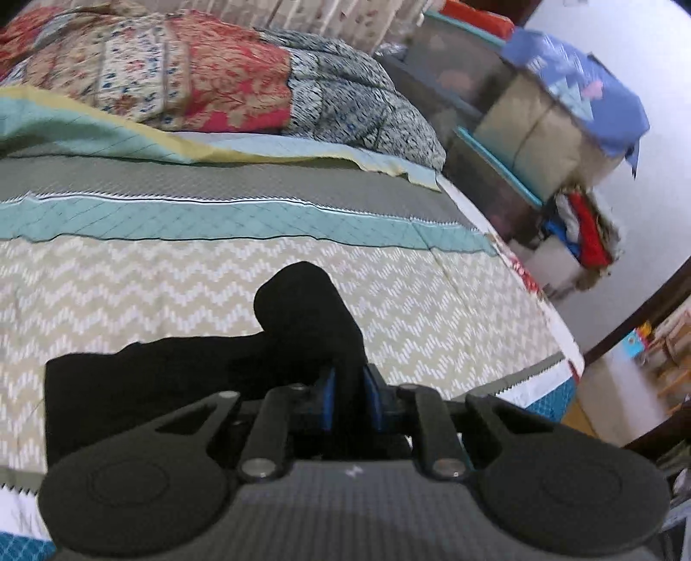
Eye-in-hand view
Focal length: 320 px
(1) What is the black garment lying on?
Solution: It is lying on a bed cover with zigzag and striped bands.
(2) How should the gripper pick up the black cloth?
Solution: Pinch a raised fold of the cloth between the fingers and lift it slowly so it doesn't drag or slip.
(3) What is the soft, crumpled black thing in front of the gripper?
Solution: A piece of black clothing or cloth
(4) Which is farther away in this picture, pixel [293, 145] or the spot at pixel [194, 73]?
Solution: pixel [293, 145]
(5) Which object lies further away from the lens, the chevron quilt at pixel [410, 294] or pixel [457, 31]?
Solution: pixel [457, 31]
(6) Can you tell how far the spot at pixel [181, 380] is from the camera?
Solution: approx. 206 mm
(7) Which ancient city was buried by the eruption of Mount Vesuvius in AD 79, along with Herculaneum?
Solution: Pompeii
